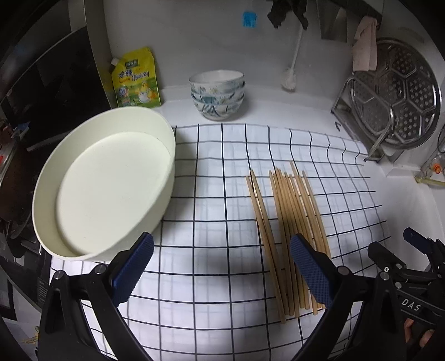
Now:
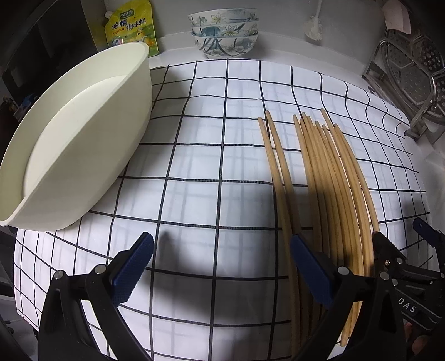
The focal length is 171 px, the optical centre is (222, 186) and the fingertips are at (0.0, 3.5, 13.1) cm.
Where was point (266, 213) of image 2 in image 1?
[254, 237]
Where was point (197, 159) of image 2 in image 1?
[210, 208]
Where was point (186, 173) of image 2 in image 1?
[205, 217]
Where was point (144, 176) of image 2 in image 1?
[178, 219]
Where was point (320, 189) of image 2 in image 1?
[285, 220]
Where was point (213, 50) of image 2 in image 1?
[210, 113]
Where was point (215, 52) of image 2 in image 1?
[211, 115]
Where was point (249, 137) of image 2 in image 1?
[241, 191]
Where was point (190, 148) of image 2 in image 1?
[205, 200]
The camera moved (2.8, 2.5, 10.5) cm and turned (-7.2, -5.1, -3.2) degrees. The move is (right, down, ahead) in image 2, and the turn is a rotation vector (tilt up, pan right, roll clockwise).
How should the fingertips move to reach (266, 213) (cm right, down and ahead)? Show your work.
Match in image 1: (254, 237)
Lens distortion: small
With the camera's turn undone = (254, 237) rotated by (7.2, 5.1, 3.2) degrees = (267, 217)
Disparity in y = 217 - 213 = 4 px, too small to triangulate
Estimated depth ≈ 13.3 cm
Right of the camera ≈ 3.6 cm
Down from the camera ≈ 2.1 cm
From the fingertips = (right, down, depth) - fingertips = (3.6, 2.1, 13.3) - (0.0, 3.5, 13.1) = (3.6, -1.4, 0.2) cm
Between the fingers? maybe
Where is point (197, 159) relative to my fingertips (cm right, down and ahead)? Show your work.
Match in image 1: (210, 208)
Lens distortion: small
With the camera's turn undone = (210, 208) rotated by (7.2, 5.1, 3.2) degrees = (225, 186)
Disparity in x = 225 - 197 = 28 px
Pixels from centre = 225 - 222 = 3 px
Depth = (focal length × move right - pixels from centre × move ahead) / disparity = (171 × 2.8 - 3 × 10.5) / 28 = (478.8 - 31.5) / 28 = 447.3 / 28 = 16.0 cm
Right of the camera = (x - centre x) × depth / focal length = (197 - 222) × 16.0 / 171 = -2.3 cm
Down from the camera = (y - centre y) × depth / focal length = (159 - 186) × 16.0 / 171 = -2.5 cm
From the fingertips = (right, down, depth) - fingertips = (-2.3, -2.5, 16.0) - (0.0, 3.5, 13.1) = (-2.3, -6.0, 2.9) cm
Between the fingers? no
